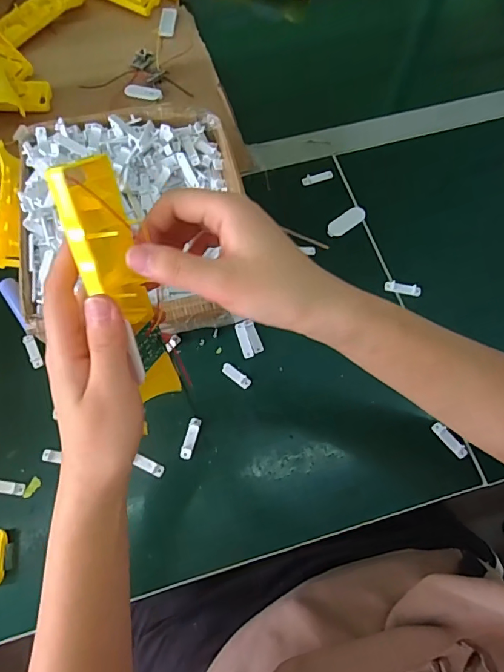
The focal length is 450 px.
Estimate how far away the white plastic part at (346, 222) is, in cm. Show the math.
Opposite edges: (328, 235), (364, 210)
True size ~ 4.9 cm
Size in pixels = sqrt((364 - 328)**2 + (235 - 210)**2) = 44 px
Distance from the camera = focal length * true size / size in pixels = 450 * 4.9 / 44 = 50.1 cm
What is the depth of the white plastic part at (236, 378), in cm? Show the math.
Opposite edges: (222, 366), (250, 386)
True size ~ 3.3 cm
Size in pixels = sqrt((250 - 222)**2 + (386 - 366)**2) = 34 px
Distance from the camera = focal length * true size / size in pixels = 450 * 3.3 / 34 = 43.7 cm
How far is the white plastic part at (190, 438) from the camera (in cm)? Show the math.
Opposite edges: (197, 418), (184, 460)
True size ~ 4.1 cm
Size in pixels = sqrt((197 - 184)**2 + (460 - 418)**2) = 44 px
Distance from the camera = focal length * true size / size in pixels = 450 * 4.1 / 44 = 41.9 cm
